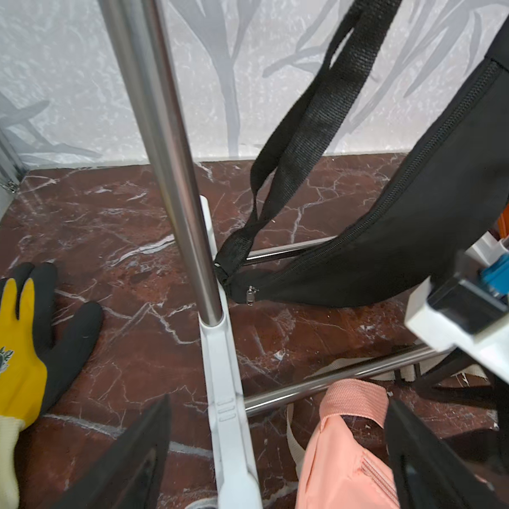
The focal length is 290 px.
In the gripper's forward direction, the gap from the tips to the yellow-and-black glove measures 12.4 centimetres.
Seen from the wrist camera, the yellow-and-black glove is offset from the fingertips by 24.9 centimetres to the left.
